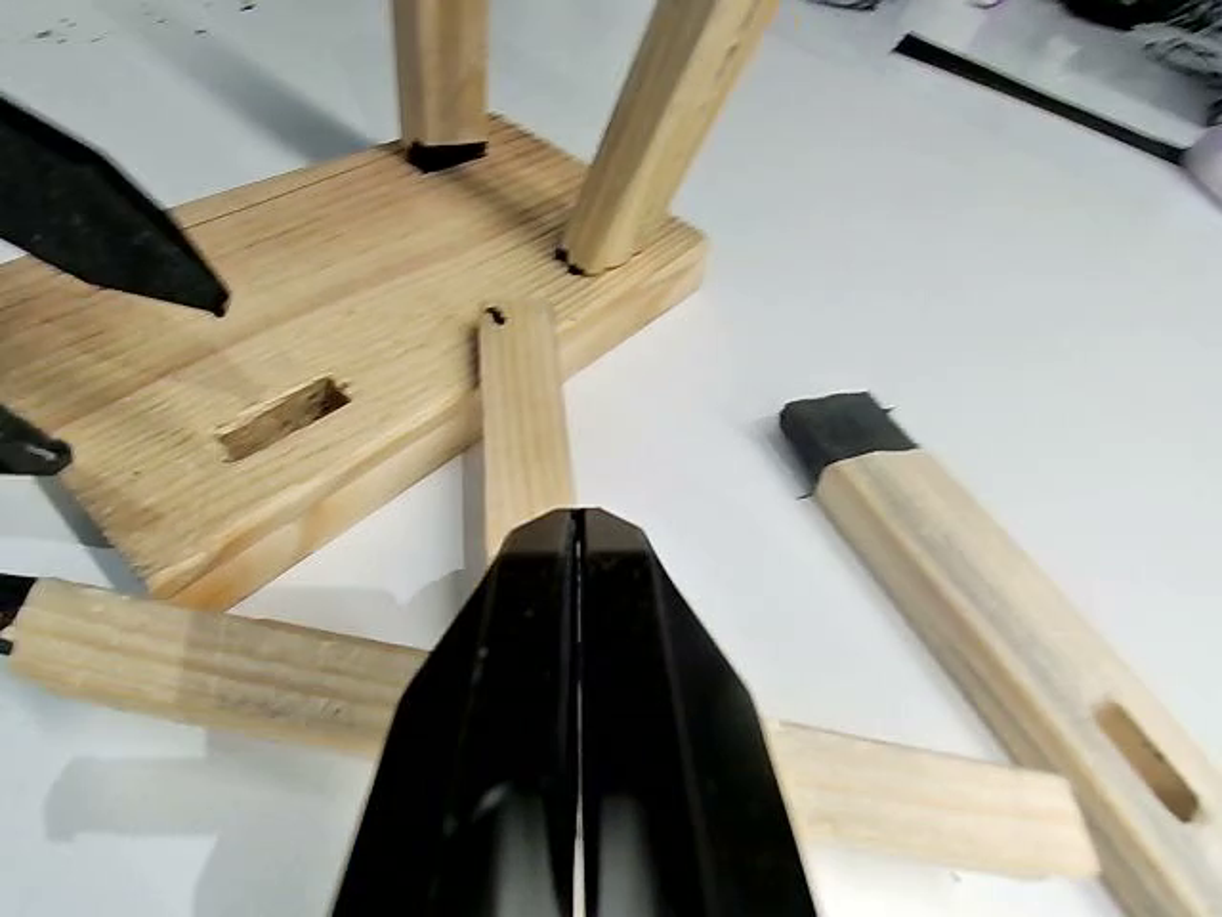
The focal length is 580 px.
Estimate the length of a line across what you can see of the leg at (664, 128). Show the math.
Real size ~ 3.0 cm
Edge pixels: (618, 103), (697, 146)
Size in pixels = sqrt((697 - 618)**2 + (146 - 103)**2) = 90 px
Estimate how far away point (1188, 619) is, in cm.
18.7
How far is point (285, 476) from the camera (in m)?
0.15
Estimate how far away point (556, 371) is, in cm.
18.2
